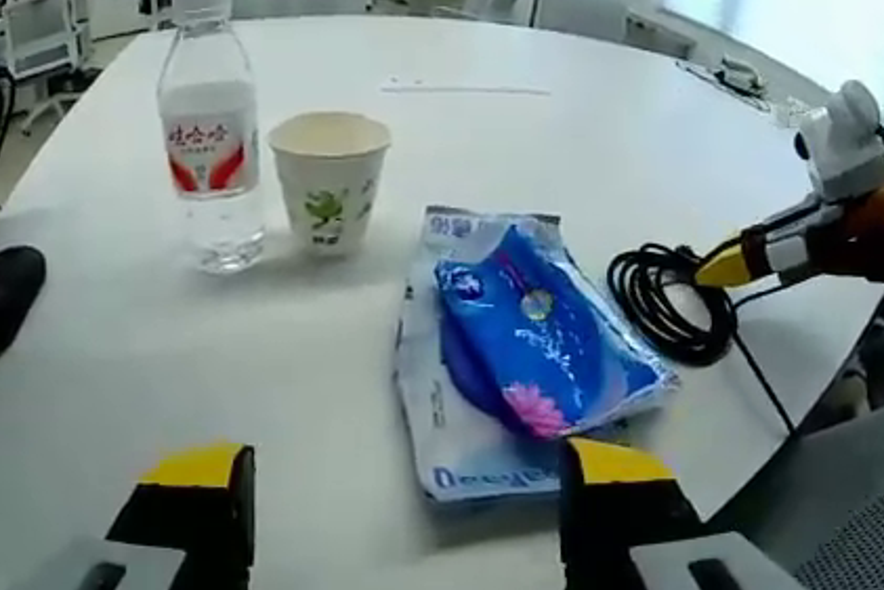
Going straight from the blue packet at (536, 351) to the white paper cup at (341, 173) covers 141 millimeters.
Of the pair the white paper cup and the blue packet, the one farther out is the white paper cup.
The longest measurement of the white paper cup is around 94 millimeters.
A grasp on the white paper cup requires a jaw opening of about 56 millimeters.
